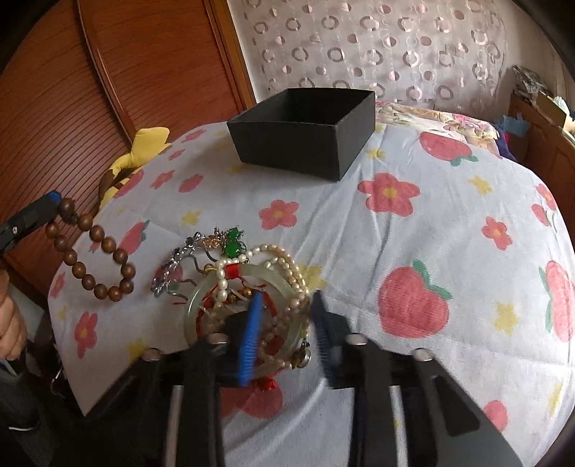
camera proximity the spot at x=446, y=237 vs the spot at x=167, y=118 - the spot at x=446, y=237
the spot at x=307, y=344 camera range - 111 mm
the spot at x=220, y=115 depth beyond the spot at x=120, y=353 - 912 mm
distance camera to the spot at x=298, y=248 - 156 mm
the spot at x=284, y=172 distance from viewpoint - 219 mm
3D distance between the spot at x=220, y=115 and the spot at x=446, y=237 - 1238 mm
